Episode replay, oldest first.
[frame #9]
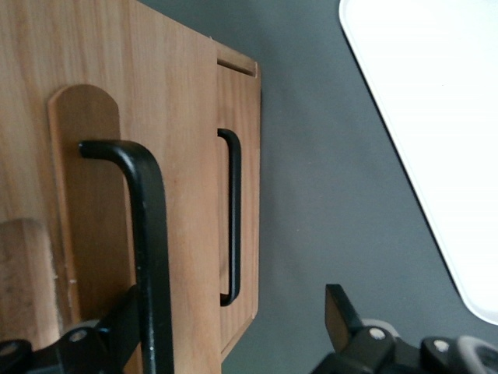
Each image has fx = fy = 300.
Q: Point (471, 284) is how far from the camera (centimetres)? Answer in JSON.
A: {"value_cm": 31.4}
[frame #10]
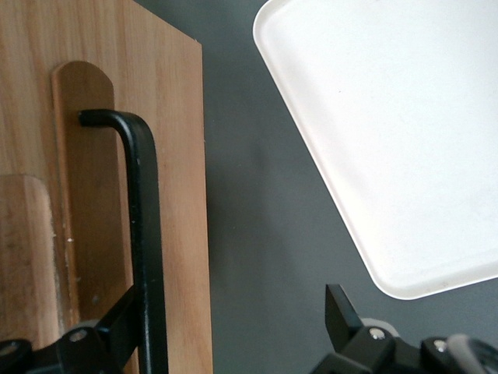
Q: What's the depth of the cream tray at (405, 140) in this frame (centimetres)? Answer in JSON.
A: {"value_cm": 32.9}
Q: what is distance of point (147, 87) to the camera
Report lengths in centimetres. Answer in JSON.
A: {"value_cm": 18.3}
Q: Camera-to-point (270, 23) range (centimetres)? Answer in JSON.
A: {"value_cm": 37.1}
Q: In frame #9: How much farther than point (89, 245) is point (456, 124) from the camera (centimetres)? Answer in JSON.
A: {"value_cm": 15.9}
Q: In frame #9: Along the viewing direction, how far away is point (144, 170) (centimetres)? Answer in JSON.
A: {"value_cm": 11.8}
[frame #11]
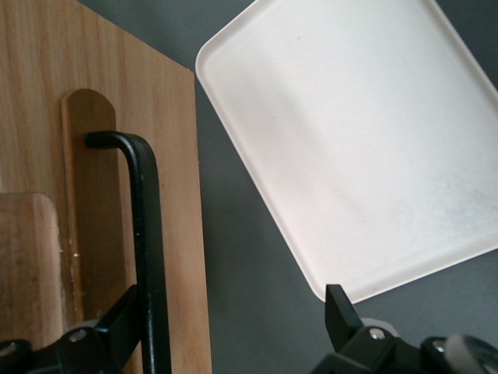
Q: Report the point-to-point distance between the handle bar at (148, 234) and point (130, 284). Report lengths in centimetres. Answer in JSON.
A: {"value_cm": 4.9}
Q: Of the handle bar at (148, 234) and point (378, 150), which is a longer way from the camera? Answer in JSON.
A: {"value": "point (378, 150)"}
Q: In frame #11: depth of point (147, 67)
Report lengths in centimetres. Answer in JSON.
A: {"value_cm": 20.0}
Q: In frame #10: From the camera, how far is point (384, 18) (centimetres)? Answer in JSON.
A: {"value_cm": 32.3}
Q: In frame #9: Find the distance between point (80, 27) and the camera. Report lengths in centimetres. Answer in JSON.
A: {"value_cm": 13.3}
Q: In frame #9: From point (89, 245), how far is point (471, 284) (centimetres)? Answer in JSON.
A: {"value_cm": 36.3}
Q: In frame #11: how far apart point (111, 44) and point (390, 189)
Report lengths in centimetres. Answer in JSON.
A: {"value_cm": 30.8}
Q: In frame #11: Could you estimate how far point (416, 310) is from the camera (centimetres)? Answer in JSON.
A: {"value_cm": 34.4}
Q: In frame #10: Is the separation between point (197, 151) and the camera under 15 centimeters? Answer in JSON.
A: {"value": false}
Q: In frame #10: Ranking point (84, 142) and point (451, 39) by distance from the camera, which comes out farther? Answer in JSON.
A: {"value": "point (451, 39)"}
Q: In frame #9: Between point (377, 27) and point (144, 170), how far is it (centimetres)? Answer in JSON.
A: {"value_cm": 30.4}
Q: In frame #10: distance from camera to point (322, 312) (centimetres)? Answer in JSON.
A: {"value_cm": 39.2}
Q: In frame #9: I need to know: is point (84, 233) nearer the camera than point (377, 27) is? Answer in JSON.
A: {"value": true}
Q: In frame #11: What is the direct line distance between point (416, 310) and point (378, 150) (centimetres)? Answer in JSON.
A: {"value_cm": 19.1}
